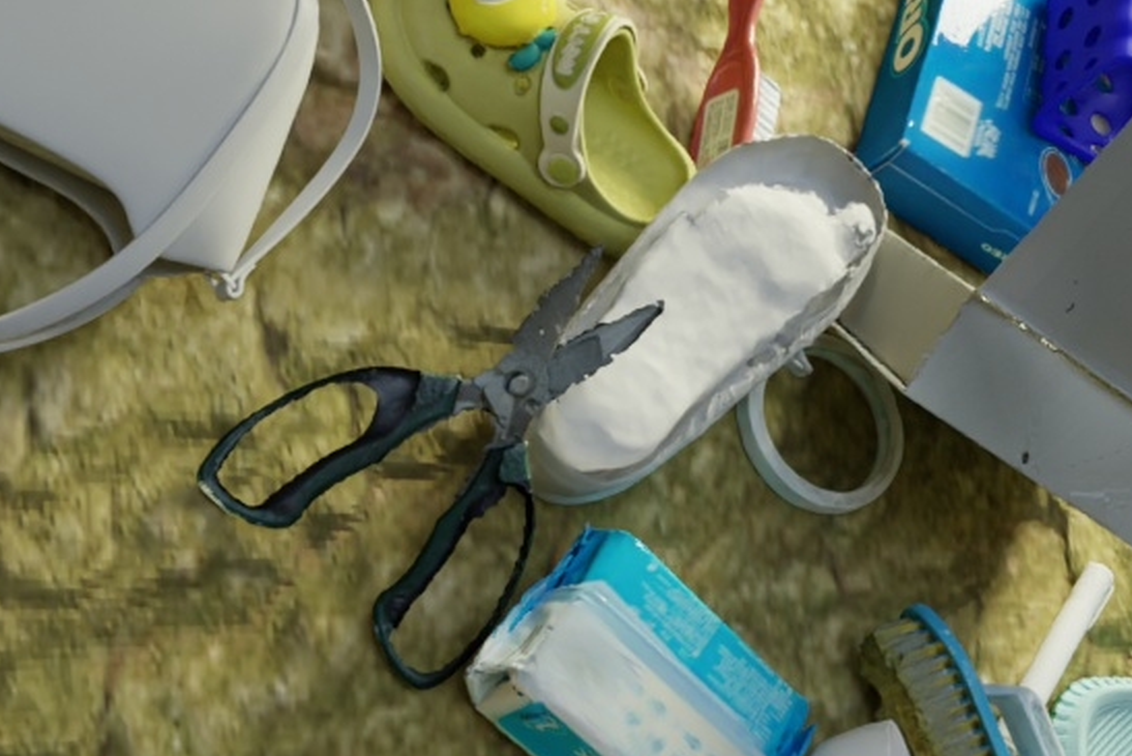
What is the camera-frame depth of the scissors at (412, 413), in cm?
78.8
